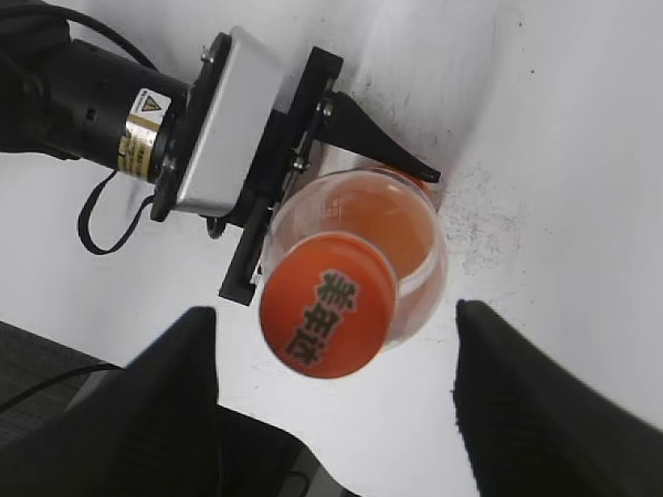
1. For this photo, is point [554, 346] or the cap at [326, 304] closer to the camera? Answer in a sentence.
The cap at [326, 304] is closest.
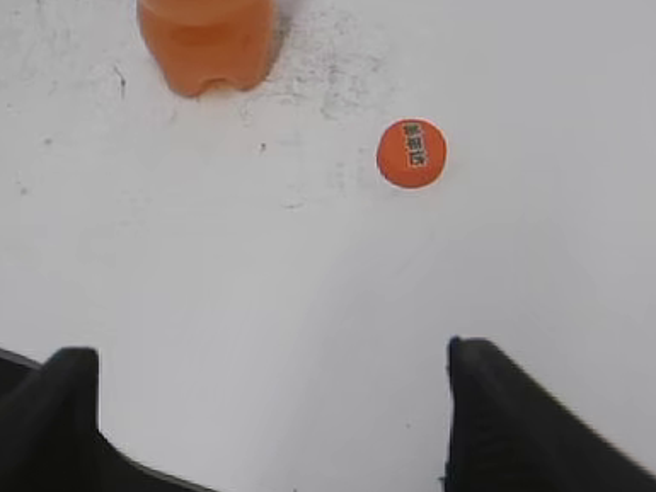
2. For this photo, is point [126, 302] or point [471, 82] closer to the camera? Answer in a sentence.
Point [126, 302] is closest.
